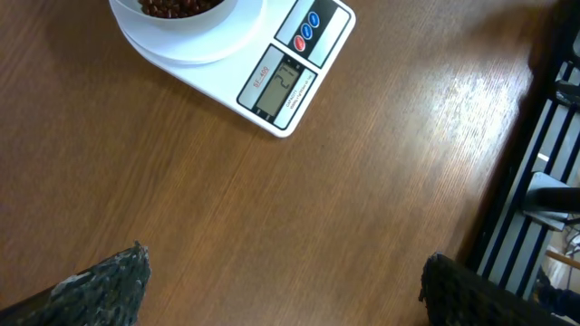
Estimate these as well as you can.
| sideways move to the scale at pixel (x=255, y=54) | Left by 34 millimeters |
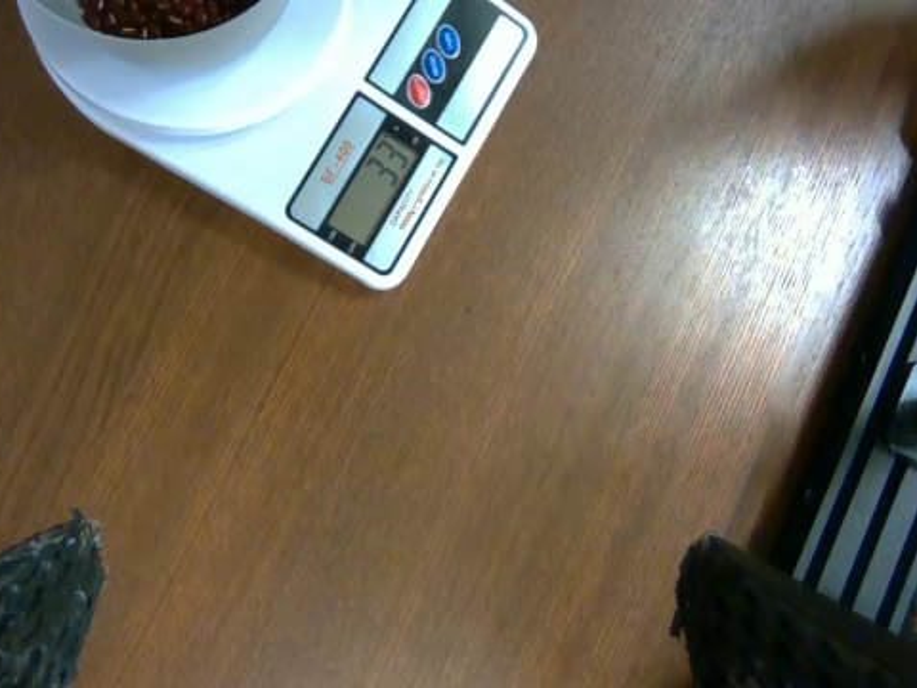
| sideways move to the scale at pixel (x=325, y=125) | Left by 34 millimeters |
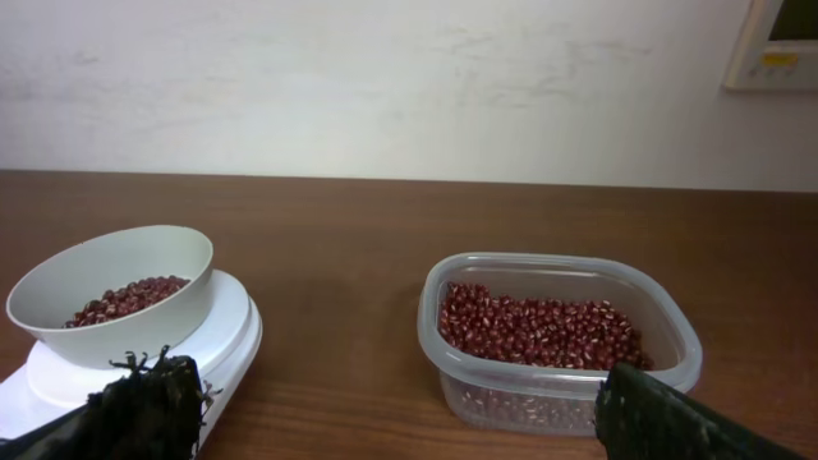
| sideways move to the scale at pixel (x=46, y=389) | Left by 225 millimeters |
